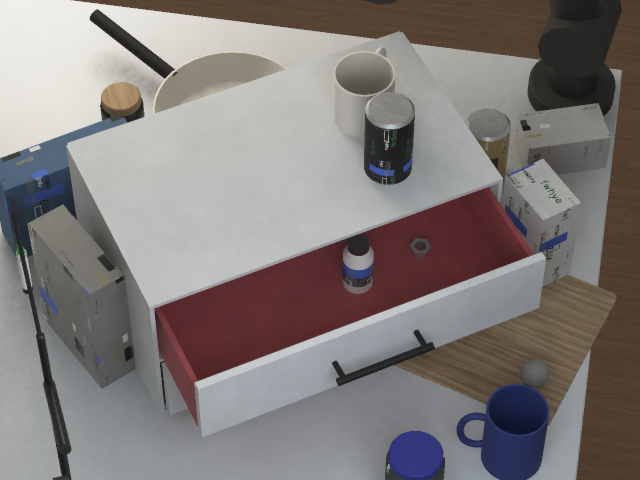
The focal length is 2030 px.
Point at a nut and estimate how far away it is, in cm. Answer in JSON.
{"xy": [419, 253], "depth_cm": 282.8}
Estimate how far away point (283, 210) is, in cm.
273.9
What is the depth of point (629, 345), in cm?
404.6
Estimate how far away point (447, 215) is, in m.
2.89
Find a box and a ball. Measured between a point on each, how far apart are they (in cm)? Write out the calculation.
Box: at (564, 138), depth ≈ 305.9 cm
Ball: at (535, 373), depth ≈ 283.2 cm
Offset in the image plane ≈ 34.5 cm
Depth offset = 305.9 − 283.2 = 22.7 cm
Distance = √(offset in the image plane² + depth offset²) = √(34.5² + 22.7²) = 41.3 cm
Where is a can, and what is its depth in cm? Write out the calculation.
Location: (389, 138)
Opposite edges: (365, 137), (413, 139)
Span in the image = √((413 − 365)² + (139 − 137)²) = 48 px
Real span ≈ 6.4 cm
Distance = focal length × real span ÷ span in the image = 2030 × 6.4 ÷ 48 = 270.7 cm
